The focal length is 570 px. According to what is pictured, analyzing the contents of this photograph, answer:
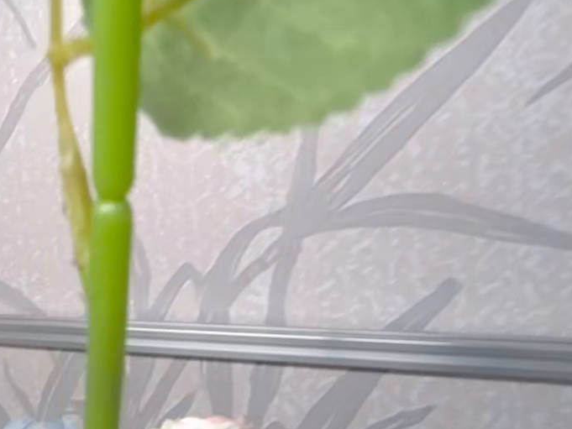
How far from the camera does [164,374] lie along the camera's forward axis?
0.724 metres

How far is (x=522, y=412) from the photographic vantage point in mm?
702

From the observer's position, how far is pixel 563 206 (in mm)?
667

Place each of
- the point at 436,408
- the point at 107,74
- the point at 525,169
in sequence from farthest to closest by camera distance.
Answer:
the point at 436,408 → the point at 525,169 → the point at 107,74

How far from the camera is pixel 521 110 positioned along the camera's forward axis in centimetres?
65.4

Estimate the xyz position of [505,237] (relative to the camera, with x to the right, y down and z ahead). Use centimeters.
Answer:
(19.8, 2.1, 67.5)

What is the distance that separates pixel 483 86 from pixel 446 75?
0.110ft

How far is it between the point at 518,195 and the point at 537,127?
2.44 inches

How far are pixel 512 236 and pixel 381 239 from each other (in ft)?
0.378

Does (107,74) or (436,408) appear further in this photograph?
(436,408)

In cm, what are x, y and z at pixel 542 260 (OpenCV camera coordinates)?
(22.9, 4.2, 67.6)

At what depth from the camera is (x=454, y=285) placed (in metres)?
0.685

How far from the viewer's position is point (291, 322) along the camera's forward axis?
2.306ft

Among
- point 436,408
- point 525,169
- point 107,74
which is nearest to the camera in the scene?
point 107,74

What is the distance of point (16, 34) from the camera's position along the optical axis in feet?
2.166

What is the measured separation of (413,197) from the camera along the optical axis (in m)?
0.673

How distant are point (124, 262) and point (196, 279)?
643mm

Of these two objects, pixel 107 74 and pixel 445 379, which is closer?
pixel 107 74

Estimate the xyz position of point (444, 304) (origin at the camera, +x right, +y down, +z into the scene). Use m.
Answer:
(0.149, 0.088, 0.689)

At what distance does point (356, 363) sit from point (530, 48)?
1.074ft

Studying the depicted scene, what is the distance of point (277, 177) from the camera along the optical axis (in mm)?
678

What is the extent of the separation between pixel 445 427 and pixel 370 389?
8.0cm
